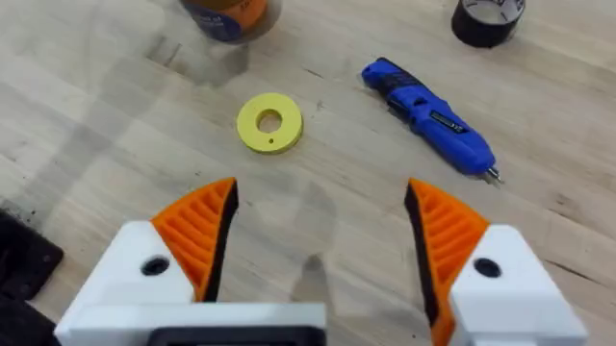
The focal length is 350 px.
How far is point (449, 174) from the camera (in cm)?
45.5
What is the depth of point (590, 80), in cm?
48.3
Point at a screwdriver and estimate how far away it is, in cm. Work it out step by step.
Position in the image: (418, 106)
Edge pixels: (422, 137), (449, 108)
Size in the image = √((449 - 422)² + (137 - 108)²) = 40 px
Actual size ≈ 4.8 cm
Distance from the camera = focal length · actual size / size in the image = 350 · 4.8 / 40 = 42.0 cm
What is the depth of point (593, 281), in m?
0.403
